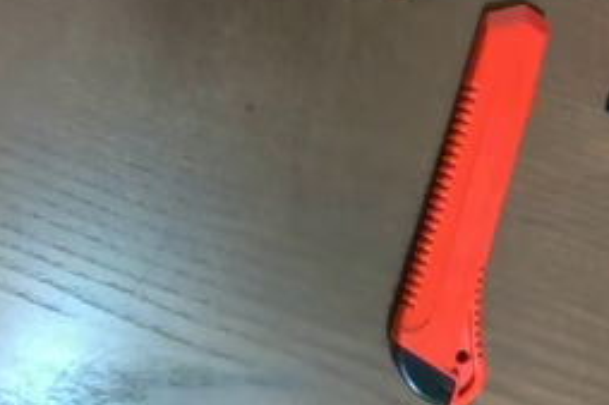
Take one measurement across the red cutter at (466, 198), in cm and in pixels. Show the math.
Actual size ≈ 14.4 cm
Edge pixels: (429, 401), (501, 10)
Apparent size = √((501 - 429)² + (401 - 10)²) = 398 px
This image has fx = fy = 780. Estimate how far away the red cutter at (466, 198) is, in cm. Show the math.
Distance from the camera = focal length · actual size / apparent size = 780 · 14.4 / 398 = 28.2 cm
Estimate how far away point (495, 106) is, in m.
0.277
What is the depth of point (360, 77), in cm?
28.2
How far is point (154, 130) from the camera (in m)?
0.281
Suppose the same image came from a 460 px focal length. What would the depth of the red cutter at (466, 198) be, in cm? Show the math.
Distance from the camera = focal length · actual size / apparent size = 460 · 14.4 / 398 = 16.6 cm
